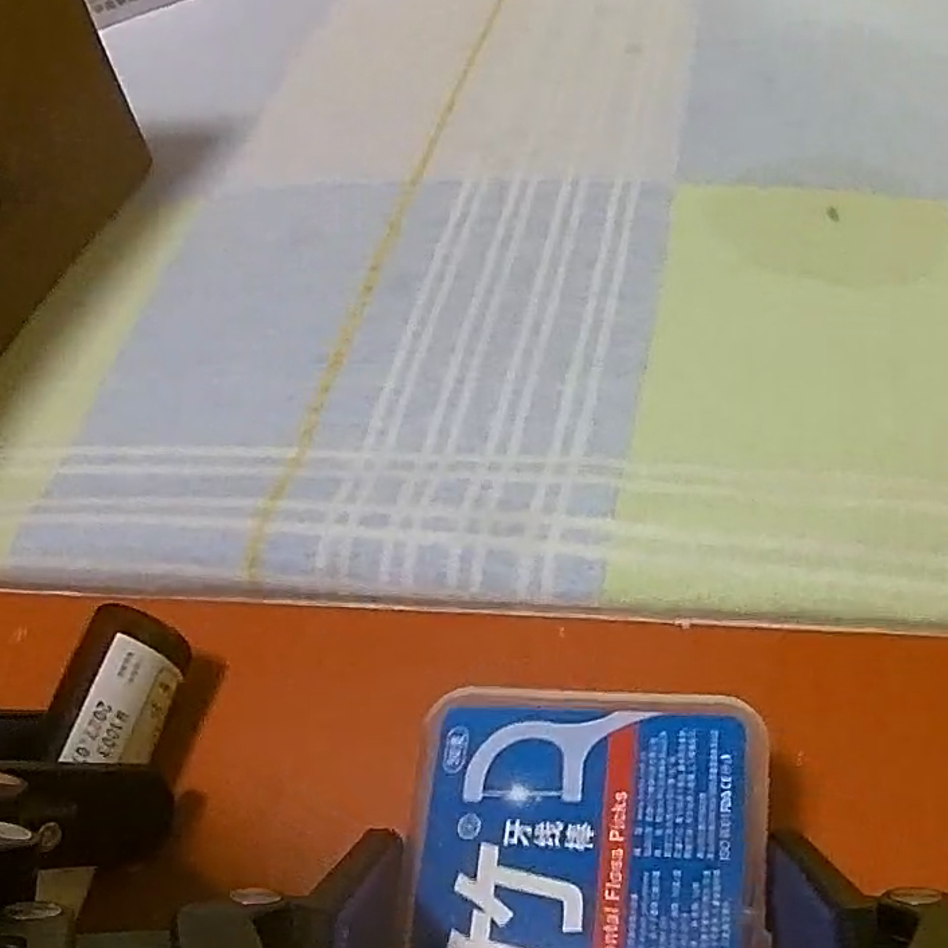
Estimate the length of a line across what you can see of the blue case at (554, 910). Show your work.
Physical size ≈ 4.6 cm
Edges: (412, 905), (761, 919)
Size in pixels = √((761 - 412)² + (919 - 905)²) = 349 px
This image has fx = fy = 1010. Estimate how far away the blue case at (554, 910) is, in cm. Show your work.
Depth = focal length · physical size / size in pixels = 1010 · 4.6 / 349 = 13.3 cm
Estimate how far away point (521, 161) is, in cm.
27.2
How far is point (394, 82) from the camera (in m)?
0.303
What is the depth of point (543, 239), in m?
0.253
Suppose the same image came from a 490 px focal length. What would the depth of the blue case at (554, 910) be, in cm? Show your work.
Depth = focal length · physical size / size in pixels = 490 · 4.6 / 349 = 6.5 cm
